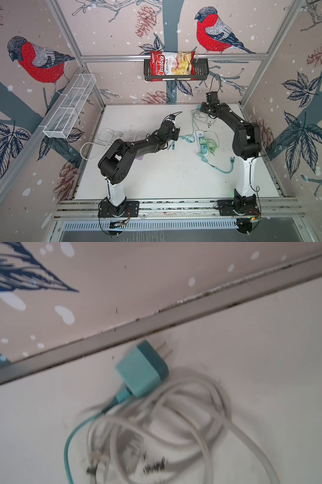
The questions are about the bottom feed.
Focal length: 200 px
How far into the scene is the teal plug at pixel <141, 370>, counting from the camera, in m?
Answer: around 0.209 meters
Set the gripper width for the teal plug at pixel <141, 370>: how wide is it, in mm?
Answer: around 45 millimeters
